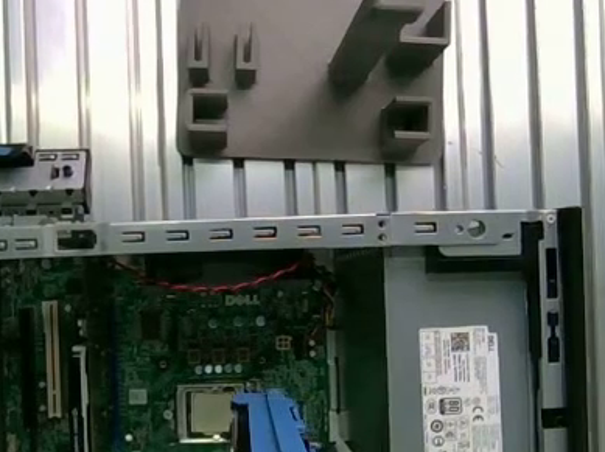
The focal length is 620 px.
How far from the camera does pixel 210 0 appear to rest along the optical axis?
48.7cm

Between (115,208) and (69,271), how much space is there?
6.0 centimetres

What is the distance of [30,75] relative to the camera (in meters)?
0.471

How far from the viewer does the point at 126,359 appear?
1.450 feet

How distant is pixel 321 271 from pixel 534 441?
195 mm

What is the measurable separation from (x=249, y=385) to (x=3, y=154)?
23.6 cm

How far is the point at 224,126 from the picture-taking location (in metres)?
0.442

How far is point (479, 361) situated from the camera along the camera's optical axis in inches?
13.11

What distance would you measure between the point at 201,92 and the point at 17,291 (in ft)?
0.651

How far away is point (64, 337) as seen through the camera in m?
0.429

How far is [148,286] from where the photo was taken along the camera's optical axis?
1.472 feet

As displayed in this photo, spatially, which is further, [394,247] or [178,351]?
[178,351]

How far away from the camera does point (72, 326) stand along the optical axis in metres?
0.431

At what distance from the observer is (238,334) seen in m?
0.454

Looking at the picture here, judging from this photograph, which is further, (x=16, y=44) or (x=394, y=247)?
(x=16, y=44)

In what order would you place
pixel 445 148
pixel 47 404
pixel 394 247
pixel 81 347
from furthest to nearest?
pixel 445 148, pixel 47 404, pixel 81 347, pixel 394 247

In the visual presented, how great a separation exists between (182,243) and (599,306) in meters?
0.370

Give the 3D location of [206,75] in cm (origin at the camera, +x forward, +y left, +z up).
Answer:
(46.7, 7.3, 11.2)

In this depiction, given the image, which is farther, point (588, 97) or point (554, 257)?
point (588, 97)

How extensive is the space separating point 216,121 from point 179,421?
0.226 meters

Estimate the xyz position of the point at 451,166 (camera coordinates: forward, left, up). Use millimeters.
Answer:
(508, -117, 46)

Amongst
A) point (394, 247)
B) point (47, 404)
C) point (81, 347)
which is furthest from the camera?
point (47, 404)

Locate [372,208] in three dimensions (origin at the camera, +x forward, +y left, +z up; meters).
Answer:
(0.495, -0.054, 0.012)
